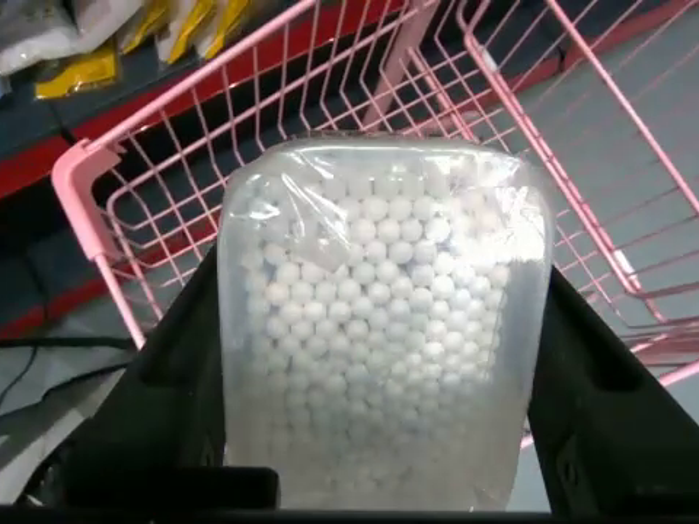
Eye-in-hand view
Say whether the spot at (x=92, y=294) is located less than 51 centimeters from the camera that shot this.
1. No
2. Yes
1
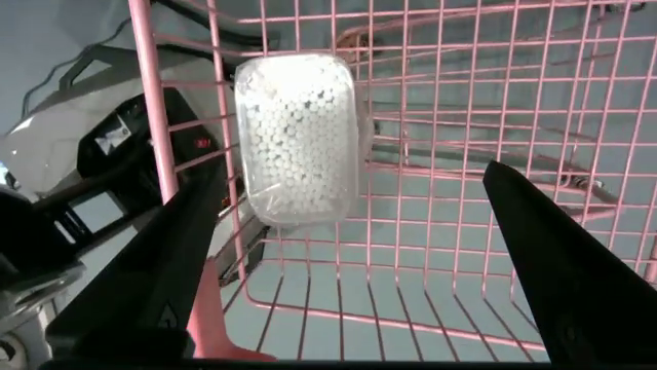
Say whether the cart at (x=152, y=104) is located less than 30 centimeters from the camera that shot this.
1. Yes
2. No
1
